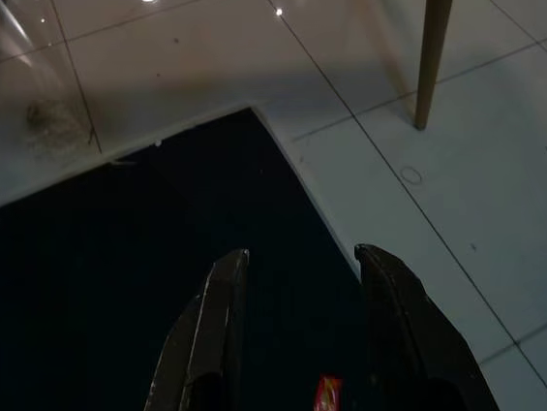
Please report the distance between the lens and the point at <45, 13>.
114.8 centimeters
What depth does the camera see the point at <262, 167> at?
87.8 centimeters
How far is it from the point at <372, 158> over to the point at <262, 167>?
24.7 centimeters
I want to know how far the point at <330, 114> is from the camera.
94.5 centimeters
